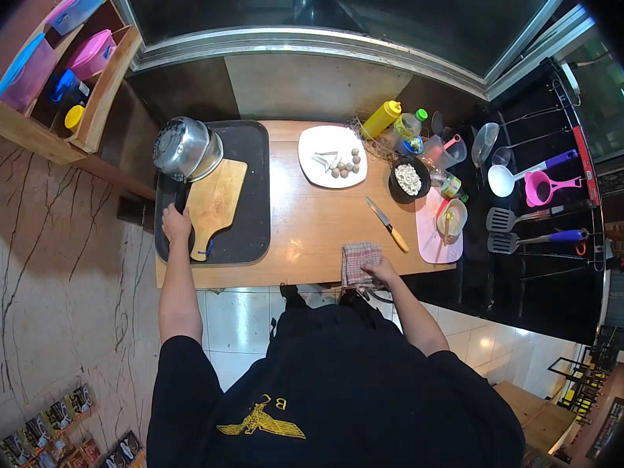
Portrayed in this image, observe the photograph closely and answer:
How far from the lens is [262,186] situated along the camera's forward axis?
68.1cm

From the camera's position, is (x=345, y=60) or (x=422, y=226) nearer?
(x=345, y=60)

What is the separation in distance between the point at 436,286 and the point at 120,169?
48.79 inches

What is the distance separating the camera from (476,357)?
1.451 metres

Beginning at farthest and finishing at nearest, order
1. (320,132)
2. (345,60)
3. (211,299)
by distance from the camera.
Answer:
(211,299) → (320,132) → (345,60)

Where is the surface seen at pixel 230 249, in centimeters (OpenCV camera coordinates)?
(-22.8, 4.2, 64.1)

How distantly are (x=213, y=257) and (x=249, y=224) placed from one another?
14.0 cm

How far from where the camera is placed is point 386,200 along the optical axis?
0.771 metres

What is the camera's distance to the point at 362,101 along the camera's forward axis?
2.252 feet

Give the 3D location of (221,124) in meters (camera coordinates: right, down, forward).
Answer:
(-0.282, -0.352, 0.669)

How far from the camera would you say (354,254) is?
2.295ft

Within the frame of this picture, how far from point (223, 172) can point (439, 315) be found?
1623 mm

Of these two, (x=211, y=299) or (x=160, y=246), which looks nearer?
(x=160, y=246)

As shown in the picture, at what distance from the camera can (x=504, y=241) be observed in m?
0.524

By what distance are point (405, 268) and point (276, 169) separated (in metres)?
0.521

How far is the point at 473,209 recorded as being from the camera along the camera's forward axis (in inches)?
28.26

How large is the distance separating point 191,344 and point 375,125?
2.534 feet

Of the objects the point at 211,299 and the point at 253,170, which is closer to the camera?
the point at 253,170

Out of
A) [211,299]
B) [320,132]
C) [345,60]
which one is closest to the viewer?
[345,60]

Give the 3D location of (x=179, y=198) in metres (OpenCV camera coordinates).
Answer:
(-0.362, -0.103, 0.585)

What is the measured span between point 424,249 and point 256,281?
567 millimetres

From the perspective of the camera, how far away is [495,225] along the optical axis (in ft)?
1.780

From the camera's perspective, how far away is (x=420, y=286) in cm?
106.6
